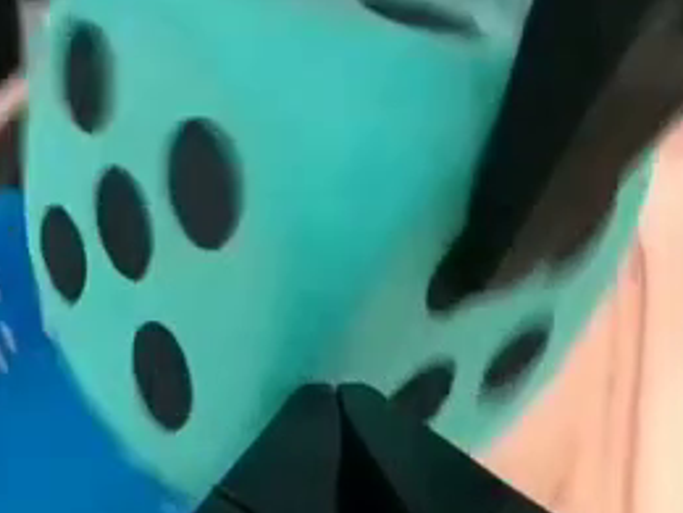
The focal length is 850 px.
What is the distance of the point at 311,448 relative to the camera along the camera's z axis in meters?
0.082

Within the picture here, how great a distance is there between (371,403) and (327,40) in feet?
0.136

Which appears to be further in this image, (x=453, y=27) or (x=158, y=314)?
(x=158, y=314)

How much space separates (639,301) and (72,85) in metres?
0.283

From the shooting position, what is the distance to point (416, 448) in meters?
0.084

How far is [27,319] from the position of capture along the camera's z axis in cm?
26.8

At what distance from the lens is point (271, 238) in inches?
4.00

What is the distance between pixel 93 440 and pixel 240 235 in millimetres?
174

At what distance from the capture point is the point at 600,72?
0.089m

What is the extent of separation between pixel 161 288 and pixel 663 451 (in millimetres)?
234

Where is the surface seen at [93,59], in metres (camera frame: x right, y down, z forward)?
(-0.035, -0.027, 0.116)

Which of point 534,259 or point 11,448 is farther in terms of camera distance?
point 11,448

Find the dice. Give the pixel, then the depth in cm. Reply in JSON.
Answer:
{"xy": [235, 153], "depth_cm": 10.2}

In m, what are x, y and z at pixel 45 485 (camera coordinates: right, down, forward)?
(-0.087, 0.067, 0.241)

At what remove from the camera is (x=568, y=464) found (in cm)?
28.8

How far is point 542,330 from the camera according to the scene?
0.433 ft

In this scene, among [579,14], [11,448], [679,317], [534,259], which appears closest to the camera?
[579,14]

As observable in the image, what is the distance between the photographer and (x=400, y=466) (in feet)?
0.260
